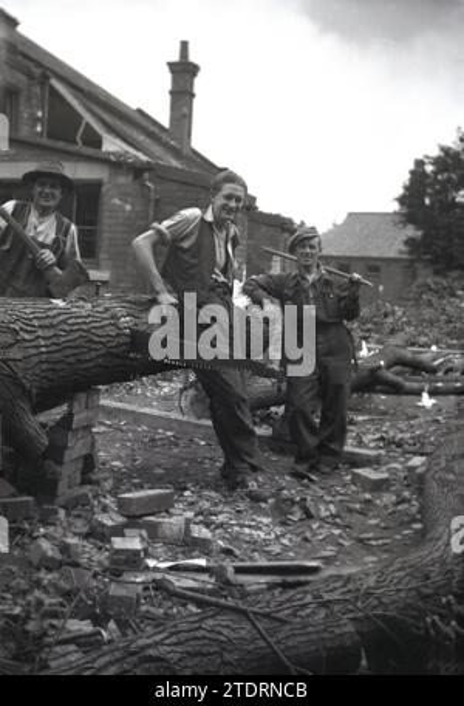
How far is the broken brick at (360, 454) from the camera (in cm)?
632.2
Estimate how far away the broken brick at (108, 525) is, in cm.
416.8
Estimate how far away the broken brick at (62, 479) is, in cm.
455.9
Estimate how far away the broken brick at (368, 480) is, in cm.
564.1
